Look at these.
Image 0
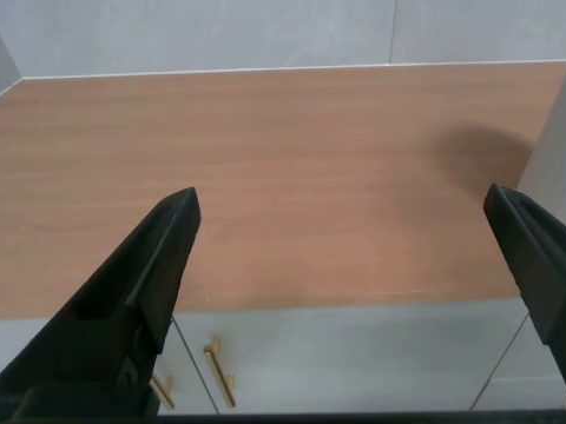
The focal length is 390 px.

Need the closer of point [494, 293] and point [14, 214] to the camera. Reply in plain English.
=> Point [494, 293], by the look of it.
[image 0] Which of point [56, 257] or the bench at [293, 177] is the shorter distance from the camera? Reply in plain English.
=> Point [56, 257] sits closer.
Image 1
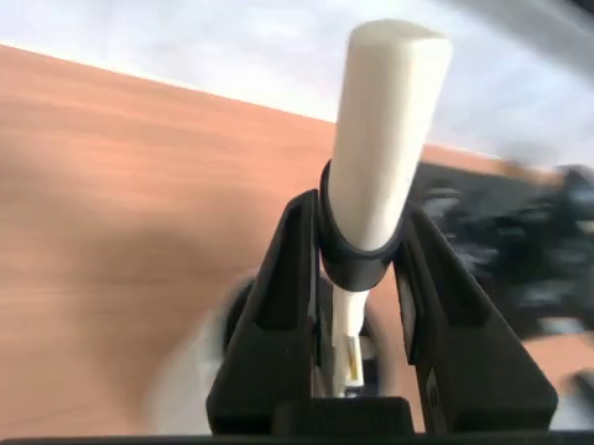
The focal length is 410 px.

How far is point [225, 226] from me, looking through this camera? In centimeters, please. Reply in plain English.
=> Approximately 54.6cm.
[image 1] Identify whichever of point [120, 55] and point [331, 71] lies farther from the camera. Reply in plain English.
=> My answer is point [331, 71].
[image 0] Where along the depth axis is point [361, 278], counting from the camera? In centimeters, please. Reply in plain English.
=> Its depth is about 37.3cm.
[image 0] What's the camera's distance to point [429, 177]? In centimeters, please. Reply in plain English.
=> I'd say 49.5cm.
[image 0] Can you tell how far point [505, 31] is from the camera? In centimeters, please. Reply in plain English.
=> Somewhere near 74.8cm.
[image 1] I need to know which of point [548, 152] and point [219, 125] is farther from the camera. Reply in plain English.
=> It would be point [548, 152].
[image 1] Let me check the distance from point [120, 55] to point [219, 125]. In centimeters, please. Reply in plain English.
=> Roughly 18.1cm.
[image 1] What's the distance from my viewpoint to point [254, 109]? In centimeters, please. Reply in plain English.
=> Roughly 70.3cm from the viewpoint.
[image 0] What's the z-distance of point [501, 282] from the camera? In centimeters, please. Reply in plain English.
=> Close to 35.5cm.
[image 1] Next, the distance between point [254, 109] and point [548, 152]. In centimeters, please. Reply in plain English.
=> They're about 97.0cm apart.
